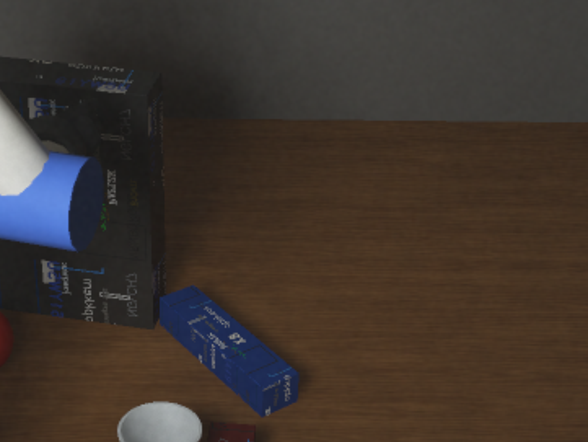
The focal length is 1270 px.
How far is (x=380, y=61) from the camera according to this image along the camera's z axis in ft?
6.037

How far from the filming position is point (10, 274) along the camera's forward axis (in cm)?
142.1

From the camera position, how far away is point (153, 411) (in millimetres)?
1194

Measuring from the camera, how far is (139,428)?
3.913ft

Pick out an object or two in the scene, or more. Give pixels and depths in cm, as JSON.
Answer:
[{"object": "box", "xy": [228, 351], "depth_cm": 133.6}]

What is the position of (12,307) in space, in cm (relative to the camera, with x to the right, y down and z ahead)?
(-32.4, 9.9, 144.5)

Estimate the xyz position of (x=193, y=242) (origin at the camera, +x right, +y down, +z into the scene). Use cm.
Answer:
(-12.6, 2.6, 158.7)

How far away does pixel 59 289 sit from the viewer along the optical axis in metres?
1.420

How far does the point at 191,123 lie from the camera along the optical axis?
1863mm

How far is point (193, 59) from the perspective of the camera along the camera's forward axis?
1.826 m

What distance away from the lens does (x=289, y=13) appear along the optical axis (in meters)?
1.797
